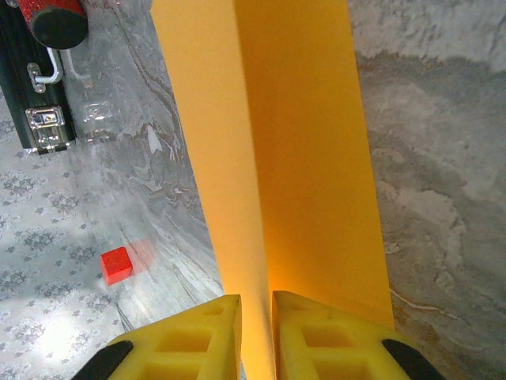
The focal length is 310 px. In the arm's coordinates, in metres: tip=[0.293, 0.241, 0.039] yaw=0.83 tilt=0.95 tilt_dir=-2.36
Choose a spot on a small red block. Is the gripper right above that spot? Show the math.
Small red block: pixel (115, 261)
Where the gripper would land: (286, 291)
Gap right in the image ~ -0.296 m
Gap up in the image ~ -0.155 m, after correcting for the viewing angle (in raw pixels, the point is above the landing spot)
Image right, in the arm's axes = (cos(yaw), sin(yaw)) = (cos(0.83), sin(0.83)) = (0.675, 0.738)
Image up, in the arm's axes = (-sin(yaw), cos(yaw)) = (-0.738, 0.675)
Move = gap right * image right + gap up * image up = -0.296 * (0.675, 0.738) + (-0.155) * (-0.738, 0.675) = (-0.085, -0.323) m
New position = tip + move = (0.293, 0.241) + (-0.085, -0.323) = (0.208, -0.082) m
Distance to move = sqrt((-0.085)**2 + (-0.323)**2) = 0.334 m
Lined up (within 0.02 m)? 0.334 >= 0.02, so no
